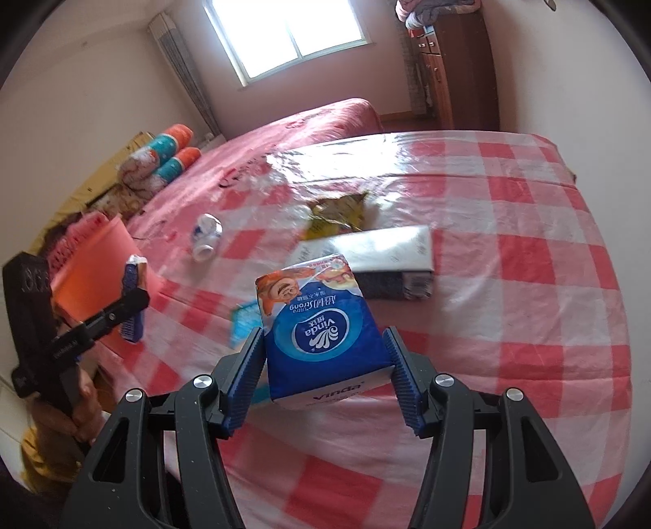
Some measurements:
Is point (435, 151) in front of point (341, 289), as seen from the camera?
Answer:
No.
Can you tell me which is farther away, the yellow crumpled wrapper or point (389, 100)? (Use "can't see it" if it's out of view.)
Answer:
Probably point (389, 100).
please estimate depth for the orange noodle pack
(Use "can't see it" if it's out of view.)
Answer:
can't see it
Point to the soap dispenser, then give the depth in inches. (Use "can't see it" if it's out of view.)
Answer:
can't see it
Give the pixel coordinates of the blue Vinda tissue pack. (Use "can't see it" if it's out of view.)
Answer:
(322, 326)
